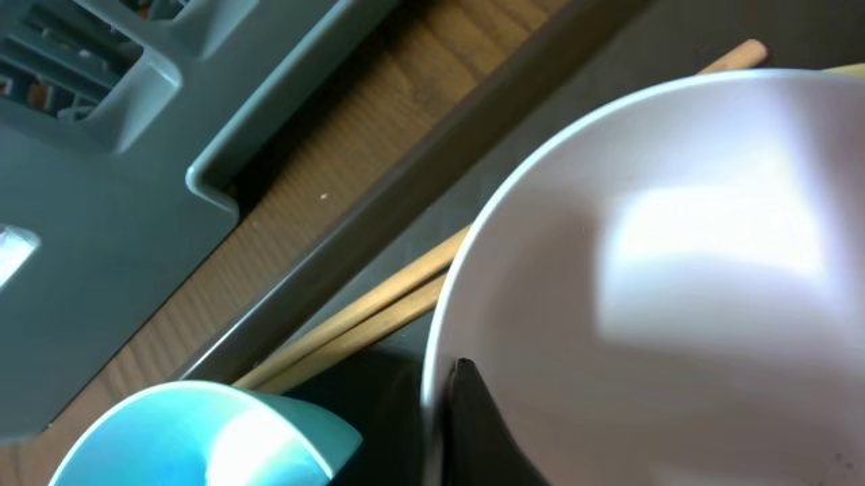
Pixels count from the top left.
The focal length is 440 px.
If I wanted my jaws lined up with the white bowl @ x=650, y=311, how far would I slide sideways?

Right: 6.1 centimeters.

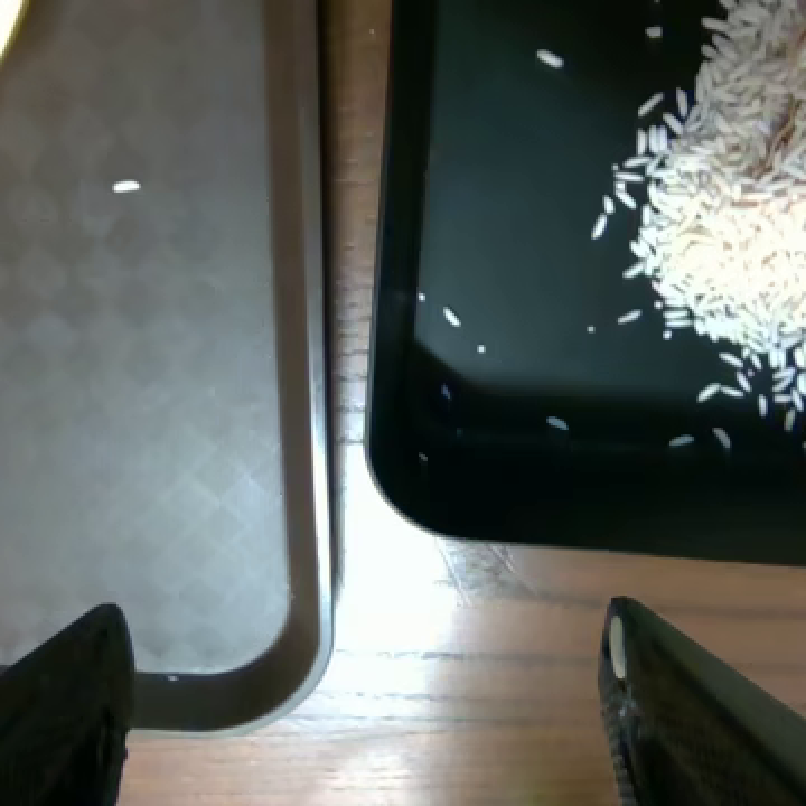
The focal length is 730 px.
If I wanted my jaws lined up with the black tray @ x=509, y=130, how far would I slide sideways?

Right: 3.8 centimeters.

